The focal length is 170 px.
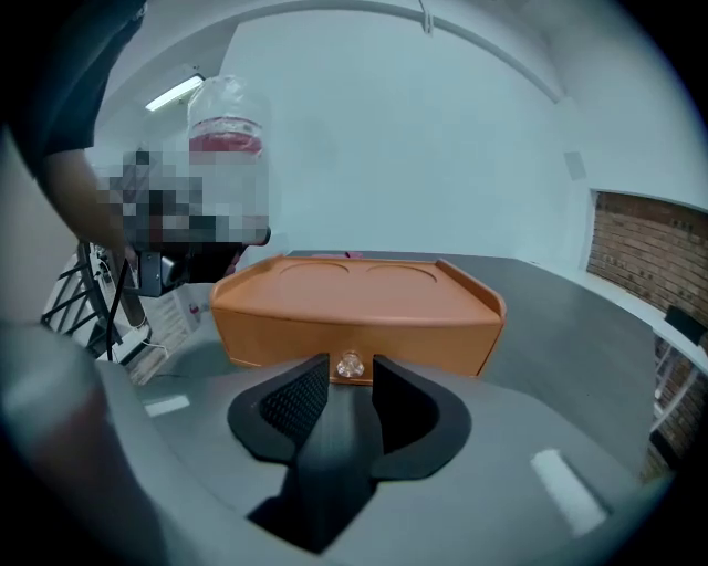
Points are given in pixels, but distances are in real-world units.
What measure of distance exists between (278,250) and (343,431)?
511mm

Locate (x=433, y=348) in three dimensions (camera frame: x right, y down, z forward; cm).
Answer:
(6.1, 5.5, 11.5)

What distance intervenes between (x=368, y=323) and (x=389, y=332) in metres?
0.017

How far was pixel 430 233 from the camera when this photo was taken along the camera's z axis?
2.221ft

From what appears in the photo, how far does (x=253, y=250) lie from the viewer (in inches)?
13.69

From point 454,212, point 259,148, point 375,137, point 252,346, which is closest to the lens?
point 252,346

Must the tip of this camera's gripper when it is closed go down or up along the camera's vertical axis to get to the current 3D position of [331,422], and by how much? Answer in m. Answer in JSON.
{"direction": "down", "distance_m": 0.054}

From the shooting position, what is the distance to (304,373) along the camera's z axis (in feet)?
0.261

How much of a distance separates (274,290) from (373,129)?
70.0cm

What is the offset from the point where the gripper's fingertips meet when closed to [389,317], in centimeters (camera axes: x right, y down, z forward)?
(3.2, -2.5, 0.5)

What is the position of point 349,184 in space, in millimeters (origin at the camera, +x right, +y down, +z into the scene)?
(-16, -356, 591)

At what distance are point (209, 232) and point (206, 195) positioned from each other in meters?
0.338

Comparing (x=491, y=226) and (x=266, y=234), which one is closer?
(x=266, y=234)

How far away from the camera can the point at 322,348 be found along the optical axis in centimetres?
13.0

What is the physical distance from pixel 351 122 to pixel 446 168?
42.6 centimetres

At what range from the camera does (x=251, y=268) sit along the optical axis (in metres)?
0.167

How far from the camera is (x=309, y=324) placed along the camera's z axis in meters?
0.115

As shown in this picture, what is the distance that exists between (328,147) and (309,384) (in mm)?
712

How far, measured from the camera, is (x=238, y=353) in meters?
0.136

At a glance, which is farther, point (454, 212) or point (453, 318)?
point (454, 212)

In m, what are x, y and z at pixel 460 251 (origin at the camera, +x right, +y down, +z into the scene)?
(0.508, -0.123, 0.711)

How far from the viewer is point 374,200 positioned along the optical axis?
0.619 metres

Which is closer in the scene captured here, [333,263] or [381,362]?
[381,362]

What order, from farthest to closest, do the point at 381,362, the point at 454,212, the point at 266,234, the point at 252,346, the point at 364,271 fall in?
the point at 454,212
the point at 364,271
the point at 266,234
the point at 252,346
the point at 381,362

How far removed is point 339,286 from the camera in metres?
0.158

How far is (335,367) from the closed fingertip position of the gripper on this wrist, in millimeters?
41

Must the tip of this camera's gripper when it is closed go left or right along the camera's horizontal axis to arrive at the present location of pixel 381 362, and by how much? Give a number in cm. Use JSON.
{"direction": "right", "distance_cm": 2.5}
